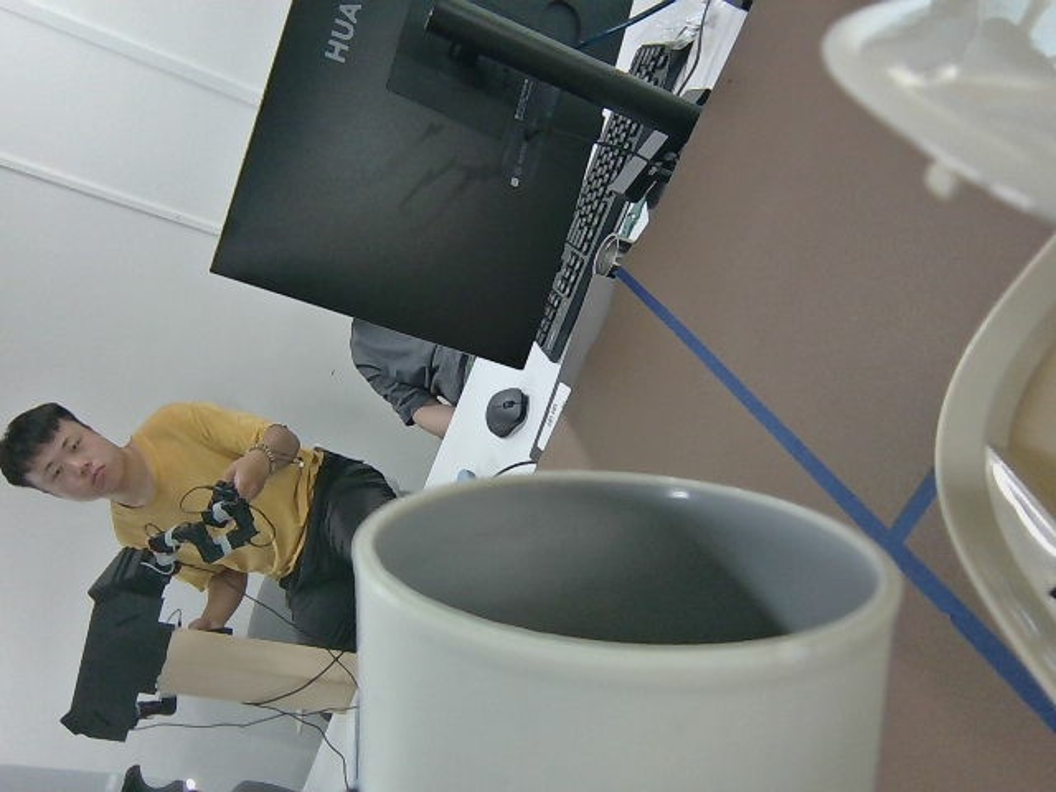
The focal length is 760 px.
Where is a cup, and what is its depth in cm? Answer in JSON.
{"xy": [654, 578], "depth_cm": 15.7}
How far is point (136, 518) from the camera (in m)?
1.98
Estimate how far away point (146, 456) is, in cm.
198.0
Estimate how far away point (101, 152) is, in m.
2.28
